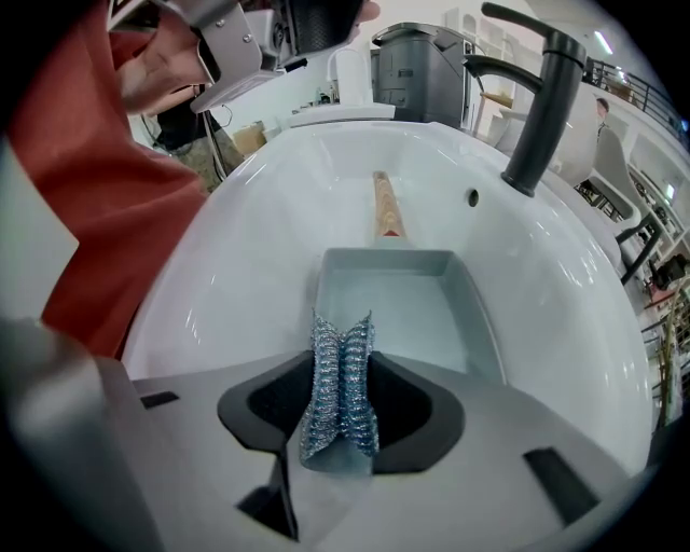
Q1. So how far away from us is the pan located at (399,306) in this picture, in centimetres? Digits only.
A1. 17.8

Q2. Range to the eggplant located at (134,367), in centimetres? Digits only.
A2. Can't see any eggplant.

